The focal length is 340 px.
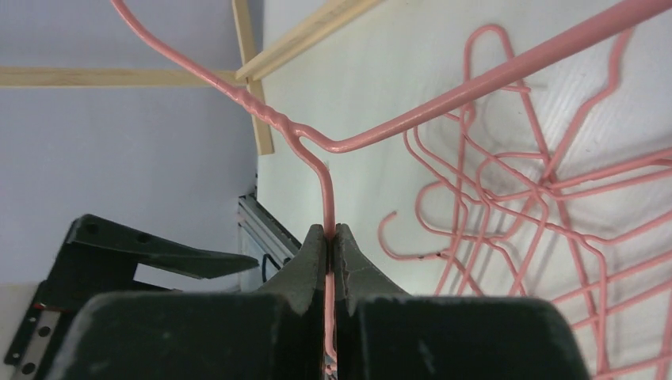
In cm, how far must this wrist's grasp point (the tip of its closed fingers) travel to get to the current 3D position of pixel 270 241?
58.4

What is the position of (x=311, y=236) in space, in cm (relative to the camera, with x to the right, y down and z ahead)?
(-0.8, 1.6, 12.3)

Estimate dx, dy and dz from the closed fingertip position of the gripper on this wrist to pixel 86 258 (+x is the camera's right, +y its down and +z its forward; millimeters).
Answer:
(-166, 29, 80)

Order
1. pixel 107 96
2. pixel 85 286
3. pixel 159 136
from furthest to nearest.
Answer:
pixel 159 136 > pixel 107 96 > pixel 85 286

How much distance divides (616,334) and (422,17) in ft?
1.047

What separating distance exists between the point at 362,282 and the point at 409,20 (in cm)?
33.5

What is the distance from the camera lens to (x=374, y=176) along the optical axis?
0.433 metres

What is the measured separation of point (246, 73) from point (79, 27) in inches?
9.23

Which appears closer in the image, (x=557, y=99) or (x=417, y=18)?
(x=557, y=99)

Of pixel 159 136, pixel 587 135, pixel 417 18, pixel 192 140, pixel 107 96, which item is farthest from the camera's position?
pixel 192 140

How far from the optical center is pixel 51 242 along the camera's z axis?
58.5 cm

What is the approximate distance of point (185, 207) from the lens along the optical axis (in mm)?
720

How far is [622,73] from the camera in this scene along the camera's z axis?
228 mm

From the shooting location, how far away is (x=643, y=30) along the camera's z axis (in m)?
0.217

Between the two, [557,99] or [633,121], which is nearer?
[633,121]

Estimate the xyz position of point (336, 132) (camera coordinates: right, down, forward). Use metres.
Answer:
(0.003, -0.081, 0.474)

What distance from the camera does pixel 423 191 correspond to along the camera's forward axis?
378 mm

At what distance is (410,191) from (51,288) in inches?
12.83

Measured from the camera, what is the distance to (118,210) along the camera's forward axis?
63.3 centimetres

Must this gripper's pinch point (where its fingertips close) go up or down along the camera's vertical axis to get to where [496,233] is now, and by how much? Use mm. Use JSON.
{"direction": "down", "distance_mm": 24}

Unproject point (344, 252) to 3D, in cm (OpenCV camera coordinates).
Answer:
(0.3, 1.9, 10.6)

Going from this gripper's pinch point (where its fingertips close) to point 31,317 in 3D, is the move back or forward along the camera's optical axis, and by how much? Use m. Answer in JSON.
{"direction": "forward", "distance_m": 0.054}

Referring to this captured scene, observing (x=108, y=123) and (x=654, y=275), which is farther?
(x=108, y=123)

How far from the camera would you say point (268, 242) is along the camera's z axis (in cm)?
72.2

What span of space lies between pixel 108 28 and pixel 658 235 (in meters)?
0.672

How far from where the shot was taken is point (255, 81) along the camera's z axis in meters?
0.595

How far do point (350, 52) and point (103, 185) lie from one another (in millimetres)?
489
